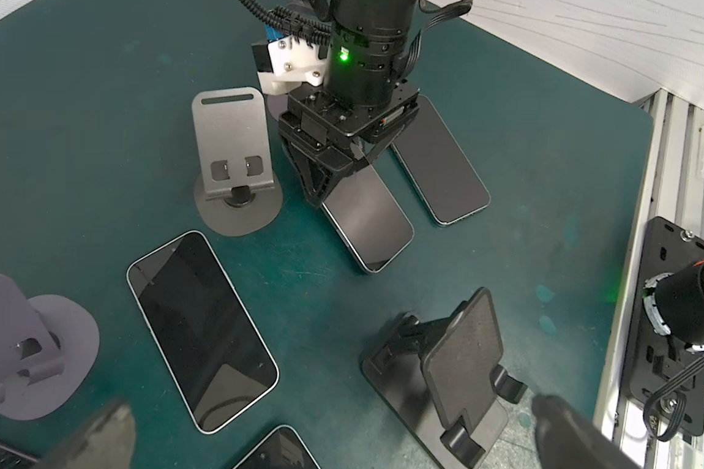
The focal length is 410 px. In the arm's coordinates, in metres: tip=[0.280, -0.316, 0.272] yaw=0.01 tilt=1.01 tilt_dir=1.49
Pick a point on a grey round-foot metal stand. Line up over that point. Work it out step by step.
Grey round-foot metal stand: at (233, 134)
Going straight down, the gripper lands at: (288, 441)
Offset right in the picture ≈ -0.058 m
Offset up in the picture ≈ 0.205 m
Picture right, in the arm's axes = (cos(yaw), sin(yaw)) = (cos(0.01), sin(0.01)) = (1.000, 0.010)
Picture up, in the arm's axes = (-sin(yaw), cos(yaw)) = (-0.010, 1.000)
Move = offset right × picture right + offset up × picture up = -0.058 × (1.000, 0.010) + 0.205 × (-0.010, 1.000) = (-0.060, 0.204) m
Target = tip + move = (0.280, -0.316) + (-0.060, 0.204) = (0.220, -0.112) m
Distance to move = √((-0.060)² + 0.204²) = 0.213 m
Already lined up (within 0.02 m)? 0.213 ≥ 0.02, so no
